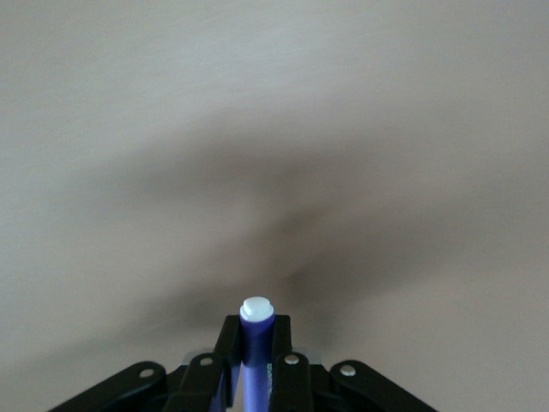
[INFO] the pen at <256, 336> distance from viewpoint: 14.2 centimeters.
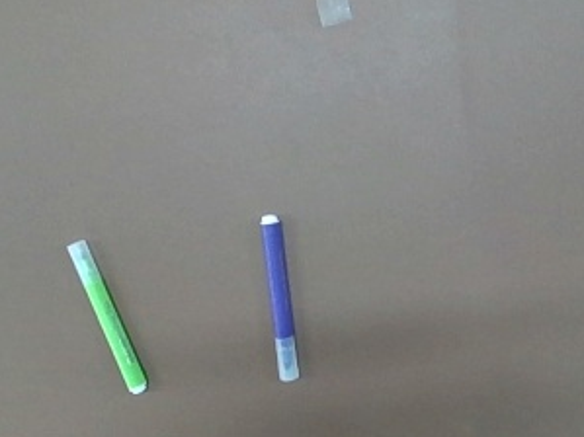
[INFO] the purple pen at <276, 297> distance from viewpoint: 60.2 centimeters.
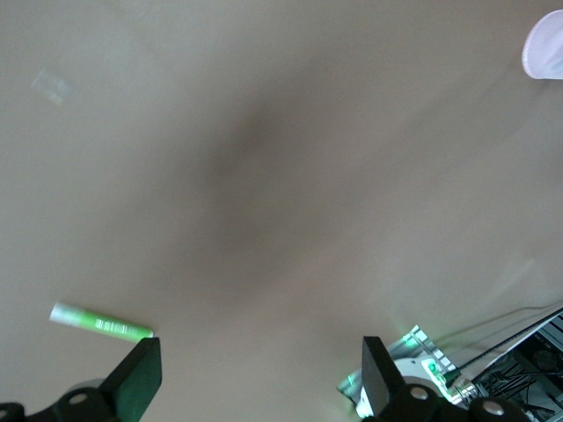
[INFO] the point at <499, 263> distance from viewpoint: 60.5 centimeters.
